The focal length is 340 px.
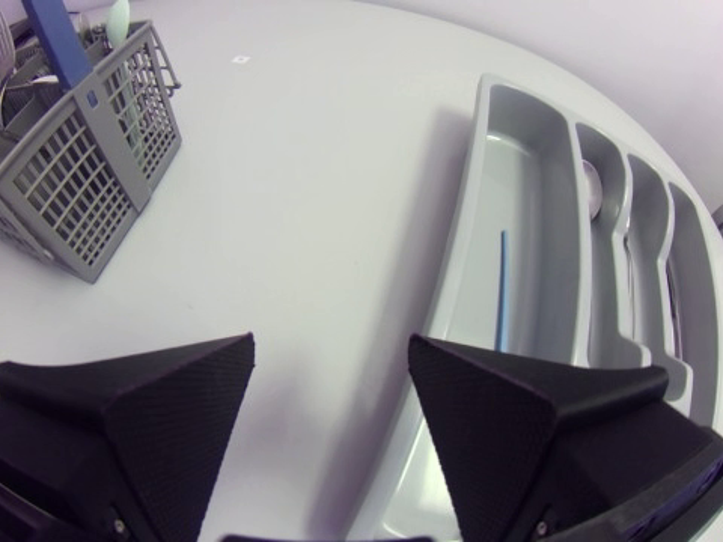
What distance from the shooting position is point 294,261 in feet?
0.699

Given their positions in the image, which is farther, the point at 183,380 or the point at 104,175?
the point at 104,175

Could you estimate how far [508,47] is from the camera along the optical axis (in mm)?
419

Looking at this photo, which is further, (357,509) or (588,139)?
(588,139)

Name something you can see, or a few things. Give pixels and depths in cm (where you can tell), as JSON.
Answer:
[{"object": "basket", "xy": [47, 166], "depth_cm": 11.6}, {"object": "pale green handle", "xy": [115, 18], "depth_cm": 12.5}, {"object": "organizer", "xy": [472, 226]}]

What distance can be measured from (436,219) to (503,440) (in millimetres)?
197

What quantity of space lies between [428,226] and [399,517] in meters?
0.188

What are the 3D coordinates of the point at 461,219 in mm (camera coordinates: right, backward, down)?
(54, -178, -27)

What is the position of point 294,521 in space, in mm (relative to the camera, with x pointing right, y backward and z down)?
(-32, -144, 134)

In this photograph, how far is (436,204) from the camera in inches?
9.75

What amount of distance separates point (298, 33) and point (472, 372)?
445 mm

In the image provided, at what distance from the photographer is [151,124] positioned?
0.642 feet

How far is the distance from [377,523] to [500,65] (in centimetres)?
50.3

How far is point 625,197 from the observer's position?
0.222 m

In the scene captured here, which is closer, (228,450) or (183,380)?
(183,380)

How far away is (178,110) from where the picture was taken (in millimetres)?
270

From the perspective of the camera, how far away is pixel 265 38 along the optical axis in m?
0.348

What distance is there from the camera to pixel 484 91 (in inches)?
9.25
